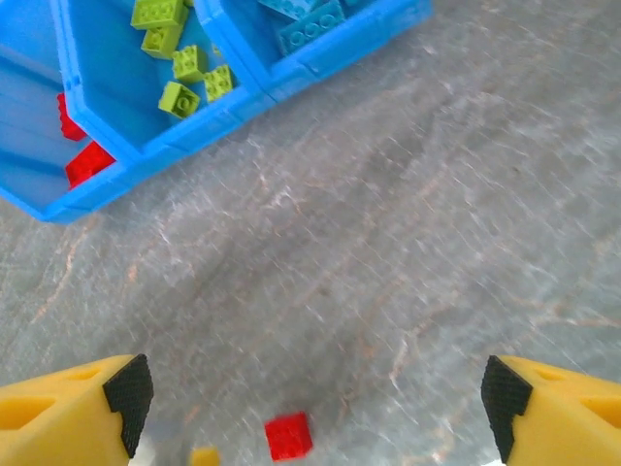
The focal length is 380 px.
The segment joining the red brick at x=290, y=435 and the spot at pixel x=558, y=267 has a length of 0.25 m.
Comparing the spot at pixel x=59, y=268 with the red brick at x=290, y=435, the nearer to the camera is the red brick at x=290, y=435.
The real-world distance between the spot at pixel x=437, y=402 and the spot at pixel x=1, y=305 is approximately 0.58 m.
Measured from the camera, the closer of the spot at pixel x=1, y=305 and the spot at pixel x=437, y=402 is the spot at pixel x=437, y=402.
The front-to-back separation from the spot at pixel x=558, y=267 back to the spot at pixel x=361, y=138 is 0.07 m.
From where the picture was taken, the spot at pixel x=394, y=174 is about 0.33 m away.
